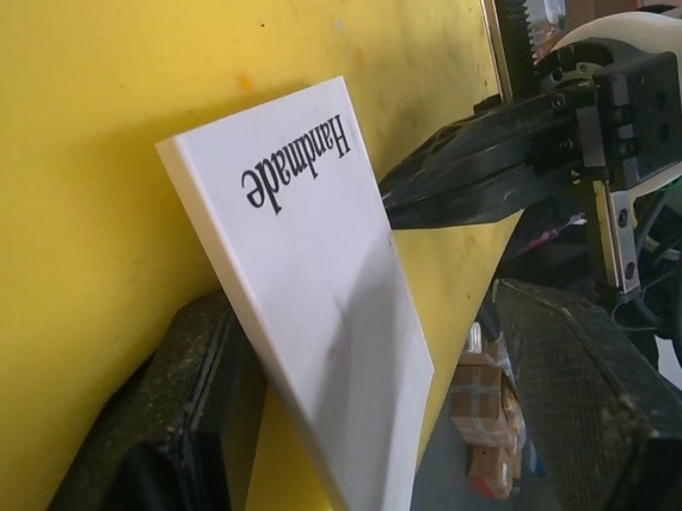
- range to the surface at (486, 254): 232 mm
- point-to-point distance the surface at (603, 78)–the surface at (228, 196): 118 mm
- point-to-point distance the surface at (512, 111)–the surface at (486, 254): 106 mm
